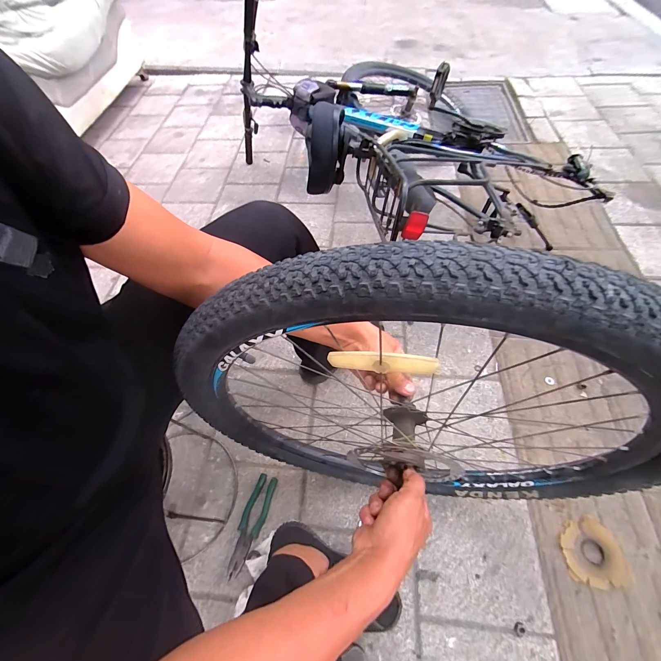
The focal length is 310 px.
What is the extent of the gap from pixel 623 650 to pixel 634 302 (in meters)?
0.749

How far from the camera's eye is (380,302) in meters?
0.213

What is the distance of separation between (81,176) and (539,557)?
92.3 cm

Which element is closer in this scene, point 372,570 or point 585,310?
point 585,310

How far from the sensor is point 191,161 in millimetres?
1415

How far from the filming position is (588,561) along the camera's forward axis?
0.610m

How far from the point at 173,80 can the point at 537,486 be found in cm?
250.6

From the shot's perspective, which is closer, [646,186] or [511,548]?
[511,548]

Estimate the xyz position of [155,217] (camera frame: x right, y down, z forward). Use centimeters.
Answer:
(-17.1, -11.0, 30.4)

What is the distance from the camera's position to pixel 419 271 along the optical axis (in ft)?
0.643

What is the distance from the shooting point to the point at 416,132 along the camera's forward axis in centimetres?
103.3

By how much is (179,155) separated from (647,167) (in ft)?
6.498

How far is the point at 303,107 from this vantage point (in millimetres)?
1120

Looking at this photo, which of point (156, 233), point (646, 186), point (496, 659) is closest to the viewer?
point (156, 233)

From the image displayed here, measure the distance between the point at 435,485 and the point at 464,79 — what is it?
2057 millimetres

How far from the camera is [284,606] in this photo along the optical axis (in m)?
0.288

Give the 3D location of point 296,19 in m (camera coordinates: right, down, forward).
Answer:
(-0.224, -2.069, 2.066)

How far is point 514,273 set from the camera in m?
0.187

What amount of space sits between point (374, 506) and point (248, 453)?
459 millimetres

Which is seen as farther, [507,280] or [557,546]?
[557,546]

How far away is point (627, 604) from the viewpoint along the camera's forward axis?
0.576 meters

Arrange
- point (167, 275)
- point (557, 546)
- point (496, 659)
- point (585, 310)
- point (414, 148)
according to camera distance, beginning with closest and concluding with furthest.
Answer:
1. point (585, 310)
2. point (167, 275)
3. point (496, 659)
4. point (557, 546)
5. point (414, 148)

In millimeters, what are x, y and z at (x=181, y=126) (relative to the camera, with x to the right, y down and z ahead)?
(-767, -1049, 1598)
